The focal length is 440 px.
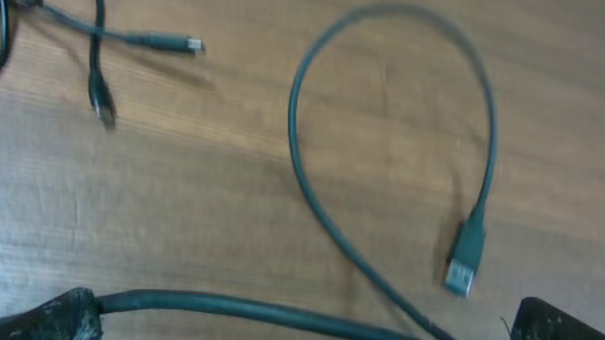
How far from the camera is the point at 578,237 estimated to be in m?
0.25

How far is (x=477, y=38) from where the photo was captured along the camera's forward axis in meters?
0.35

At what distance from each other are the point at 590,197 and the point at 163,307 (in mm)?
268

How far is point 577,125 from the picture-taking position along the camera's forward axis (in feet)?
1.06

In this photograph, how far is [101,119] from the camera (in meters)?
0.20

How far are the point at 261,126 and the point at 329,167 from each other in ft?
0.14

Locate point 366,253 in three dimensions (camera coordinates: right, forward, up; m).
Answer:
(0.030, 0.202, -0.039)

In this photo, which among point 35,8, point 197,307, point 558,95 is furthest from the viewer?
point 558,95

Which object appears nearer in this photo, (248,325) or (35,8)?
(248,325)

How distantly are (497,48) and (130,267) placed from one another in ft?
1.05

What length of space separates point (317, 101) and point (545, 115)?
0.18 meters

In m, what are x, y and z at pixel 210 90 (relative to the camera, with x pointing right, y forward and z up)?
(-0.048, 0.229, 0.042)

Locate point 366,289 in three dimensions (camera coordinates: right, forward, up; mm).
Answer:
(28, 191, -53)

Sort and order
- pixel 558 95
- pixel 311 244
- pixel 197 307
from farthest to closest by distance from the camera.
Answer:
pixel 558 95, pixel 311 244, pixel 197 307

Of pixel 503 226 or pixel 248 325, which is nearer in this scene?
pixel 248 325

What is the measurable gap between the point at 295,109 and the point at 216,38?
6.5cm

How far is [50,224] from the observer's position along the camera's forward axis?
0.546 ft

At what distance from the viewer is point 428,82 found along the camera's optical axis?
0.961 ft

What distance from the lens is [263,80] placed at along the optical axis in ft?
0.80

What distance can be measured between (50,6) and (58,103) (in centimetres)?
6.7

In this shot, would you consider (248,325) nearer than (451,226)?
Yes

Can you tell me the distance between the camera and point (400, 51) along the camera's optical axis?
30.3 centimetres

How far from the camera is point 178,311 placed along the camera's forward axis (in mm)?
163
